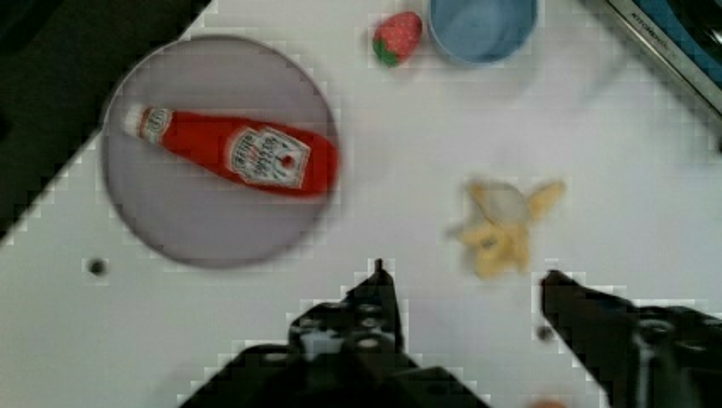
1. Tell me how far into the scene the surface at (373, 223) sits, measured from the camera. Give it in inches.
22.2 inches.
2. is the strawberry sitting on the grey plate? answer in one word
no
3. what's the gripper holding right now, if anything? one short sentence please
the gripper isn't holding anything.
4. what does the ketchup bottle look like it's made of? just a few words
soft fabric, like a plush toy
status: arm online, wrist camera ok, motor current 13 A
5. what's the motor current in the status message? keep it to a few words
13 A
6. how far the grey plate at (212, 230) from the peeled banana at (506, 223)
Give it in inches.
12.4 inches.
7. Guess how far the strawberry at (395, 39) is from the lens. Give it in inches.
21.7 inches.
